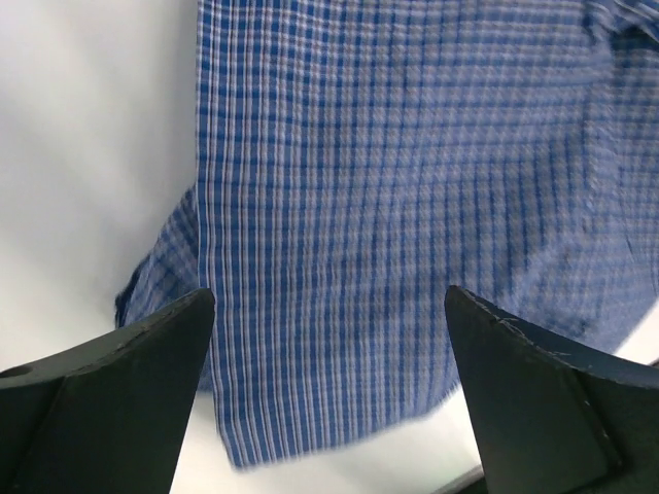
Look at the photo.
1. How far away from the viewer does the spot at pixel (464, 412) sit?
Somewhere near 301 mm.
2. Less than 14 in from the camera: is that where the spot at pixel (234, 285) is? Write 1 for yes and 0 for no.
1
